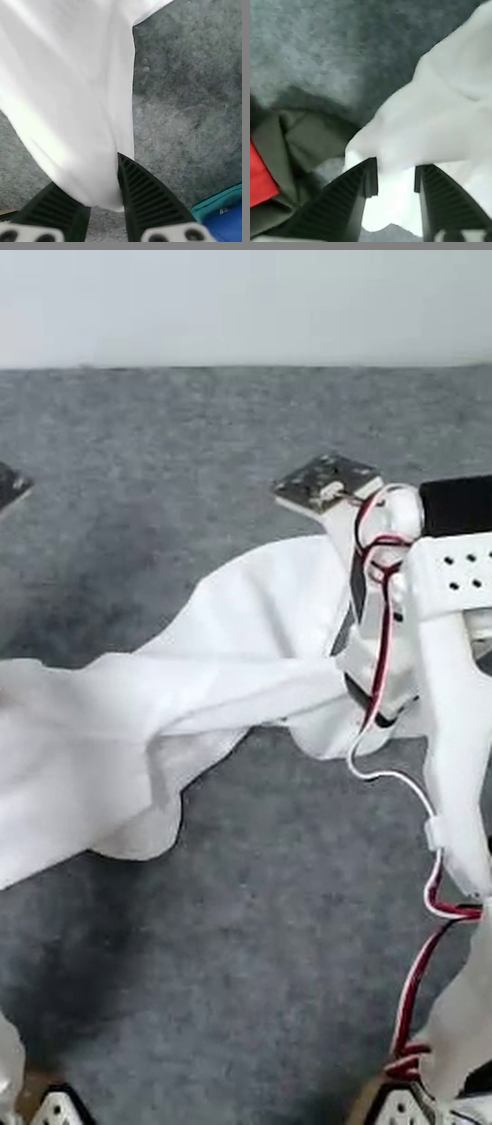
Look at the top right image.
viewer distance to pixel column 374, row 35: 15.5 cm
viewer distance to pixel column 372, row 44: 15.7 cm
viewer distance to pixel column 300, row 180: 17.8 cm
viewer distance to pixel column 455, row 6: 14.4 cm
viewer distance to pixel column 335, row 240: 8.0 cm
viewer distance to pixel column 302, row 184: 17.8 cm
